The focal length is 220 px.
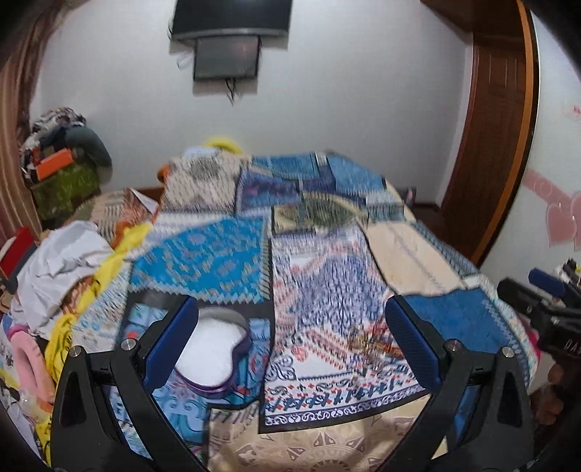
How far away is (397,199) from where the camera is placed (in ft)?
2.41

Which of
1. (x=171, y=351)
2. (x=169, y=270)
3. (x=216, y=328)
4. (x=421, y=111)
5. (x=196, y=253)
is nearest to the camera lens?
(x=171, y=351)

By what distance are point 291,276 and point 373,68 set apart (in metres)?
1.62

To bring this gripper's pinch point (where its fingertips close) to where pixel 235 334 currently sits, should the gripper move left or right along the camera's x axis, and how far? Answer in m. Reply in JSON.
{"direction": "left", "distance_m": 0.060}

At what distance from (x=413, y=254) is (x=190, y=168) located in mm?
627

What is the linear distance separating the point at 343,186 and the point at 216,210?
43.8 cm

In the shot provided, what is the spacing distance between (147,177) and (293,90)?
118.5 cm

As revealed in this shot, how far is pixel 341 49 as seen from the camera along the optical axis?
1.09 meters

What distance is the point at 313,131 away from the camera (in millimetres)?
1429

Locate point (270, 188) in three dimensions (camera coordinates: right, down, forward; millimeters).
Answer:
(-66, -144, 702)

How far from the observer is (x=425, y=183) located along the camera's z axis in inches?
73.38

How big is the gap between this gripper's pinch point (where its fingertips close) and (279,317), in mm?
155

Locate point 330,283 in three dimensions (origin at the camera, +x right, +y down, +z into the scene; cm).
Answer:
(4.9, 6.2, 27.3)

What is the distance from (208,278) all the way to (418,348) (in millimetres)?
298

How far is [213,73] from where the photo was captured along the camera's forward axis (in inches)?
39.94

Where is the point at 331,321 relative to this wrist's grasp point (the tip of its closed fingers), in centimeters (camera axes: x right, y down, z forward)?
(4.4, 6.1, 9.8)

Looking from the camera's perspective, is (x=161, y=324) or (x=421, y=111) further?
(x=421, y=111)

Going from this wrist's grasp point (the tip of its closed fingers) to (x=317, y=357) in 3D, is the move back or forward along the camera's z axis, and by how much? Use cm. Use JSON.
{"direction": "forward", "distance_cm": 6.3}

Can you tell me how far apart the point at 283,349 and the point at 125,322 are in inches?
8.27

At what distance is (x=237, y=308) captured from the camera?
10.97 inches

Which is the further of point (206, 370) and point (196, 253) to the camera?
point (196, 253)

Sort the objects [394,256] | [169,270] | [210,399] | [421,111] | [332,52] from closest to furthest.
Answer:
[210,399]
[169,270]
[394,256]
[332,52]
[421,111]

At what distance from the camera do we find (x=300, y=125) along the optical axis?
4.563 feet

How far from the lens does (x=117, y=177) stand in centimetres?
126.4

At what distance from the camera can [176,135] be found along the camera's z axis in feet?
4.07

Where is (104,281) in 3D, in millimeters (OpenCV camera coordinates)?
(-378, 97, 327)

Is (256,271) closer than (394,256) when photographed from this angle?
Yes
